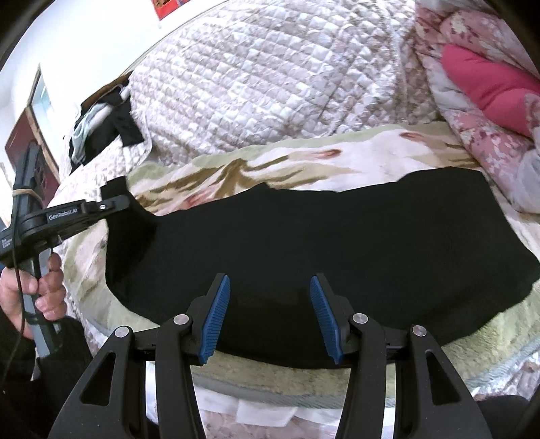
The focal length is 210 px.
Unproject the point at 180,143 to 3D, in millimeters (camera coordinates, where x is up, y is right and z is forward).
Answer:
(239, -278, 576)

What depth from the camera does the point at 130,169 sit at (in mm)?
548

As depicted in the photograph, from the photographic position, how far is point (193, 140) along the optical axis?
0.560 metres

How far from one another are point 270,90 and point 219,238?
40.2 cm

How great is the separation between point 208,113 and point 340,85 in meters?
0.359

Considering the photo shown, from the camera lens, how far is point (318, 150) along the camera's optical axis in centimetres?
38.5

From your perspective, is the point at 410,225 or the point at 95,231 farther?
the point at 95,231

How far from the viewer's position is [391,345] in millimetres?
60

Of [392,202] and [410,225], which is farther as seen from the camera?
[392,202]

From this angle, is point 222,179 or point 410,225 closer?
point 410,225

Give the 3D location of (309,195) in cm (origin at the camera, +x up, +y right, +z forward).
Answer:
(3.1, 5.1, 26.2)

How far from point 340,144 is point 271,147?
6.15 inches

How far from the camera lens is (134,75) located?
0.514 metres

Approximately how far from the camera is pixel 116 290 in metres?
0.221

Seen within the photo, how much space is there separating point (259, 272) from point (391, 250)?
0.124 meters

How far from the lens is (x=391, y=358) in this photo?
5.9cm

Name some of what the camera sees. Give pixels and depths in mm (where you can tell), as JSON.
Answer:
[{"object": "pink floral quilt", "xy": [479, 128]}, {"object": "plush blanket", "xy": [338, 158], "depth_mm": 338}, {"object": "black pants", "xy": [338, 243], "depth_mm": 189}]

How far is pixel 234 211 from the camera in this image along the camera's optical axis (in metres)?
0.287
